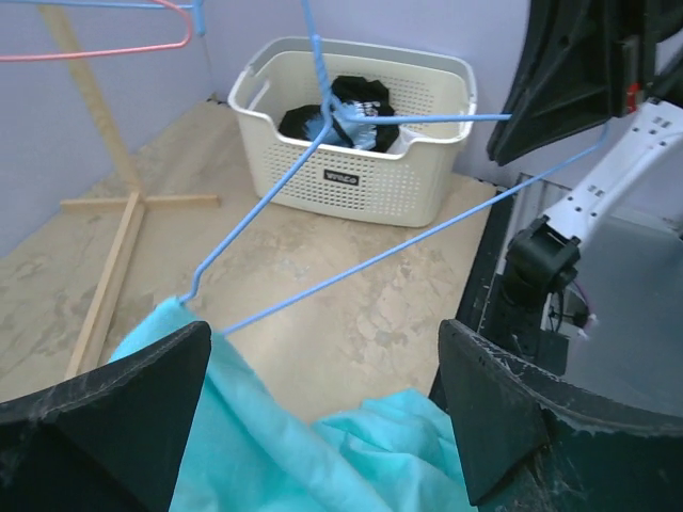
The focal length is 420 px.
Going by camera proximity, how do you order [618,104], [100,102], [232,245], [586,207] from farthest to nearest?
[232,245]
[100,102]
[586,207]
[618,104]

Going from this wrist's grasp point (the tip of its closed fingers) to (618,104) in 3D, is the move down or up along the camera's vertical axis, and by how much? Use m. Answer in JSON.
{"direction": "up", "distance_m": 0.128}

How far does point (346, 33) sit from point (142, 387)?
829 millimetres

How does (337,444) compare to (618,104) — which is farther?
(337,444)

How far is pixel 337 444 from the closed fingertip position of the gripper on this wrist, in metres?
0.340

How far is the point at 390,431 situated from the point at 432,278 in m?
0.280

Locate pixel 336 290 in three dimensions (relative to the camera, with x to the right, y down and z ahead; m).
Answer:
(-0.016, 0.048, 0.649)

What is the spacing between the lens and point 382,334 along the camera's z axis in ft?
1.983

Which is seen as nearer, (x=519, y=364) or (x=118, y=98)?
(x=519, y=364)

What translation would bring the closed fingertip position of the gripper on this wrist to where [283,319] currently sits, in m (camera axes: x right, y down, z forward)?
(-0.086, 0.063, 0.466)

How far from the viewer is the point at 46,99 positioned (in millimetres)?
659

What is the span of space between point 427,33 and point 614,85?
1.778ft

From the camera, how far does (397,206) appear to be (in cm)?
68.8

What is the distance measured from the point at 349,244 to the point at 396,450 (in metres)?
0.356

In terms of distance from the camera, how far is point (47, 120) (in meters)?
0.670

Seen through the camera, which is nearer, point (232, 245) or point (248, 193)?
point (232, 245)

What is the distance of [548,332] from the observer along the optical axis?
60.4 cm

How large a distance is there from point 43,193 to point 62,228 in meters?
0.067

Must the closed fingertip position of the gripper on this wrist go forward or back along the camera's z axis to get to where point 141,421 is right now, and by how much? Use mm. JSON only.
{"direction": "back", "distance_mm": 52}

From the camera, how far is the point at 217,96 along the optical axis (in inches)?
39.97

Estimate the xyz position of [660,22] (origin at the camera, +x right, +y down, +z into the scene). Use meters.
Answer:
(0.189, -0.143, 0.248)

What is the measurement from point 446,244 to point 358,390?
0.303 meters

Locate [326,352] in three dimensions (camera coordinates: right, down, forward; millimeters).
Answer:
(-29, 130, 583)

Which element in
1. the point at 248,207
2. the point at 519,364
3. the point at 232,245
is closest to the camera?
the point at 519,364

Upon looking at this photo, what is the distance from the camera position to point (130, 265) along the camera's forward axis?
26.17 inches

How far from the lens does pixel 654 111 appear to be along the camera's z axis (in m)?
0.482

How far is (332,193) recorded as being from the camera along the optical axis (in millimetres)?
691
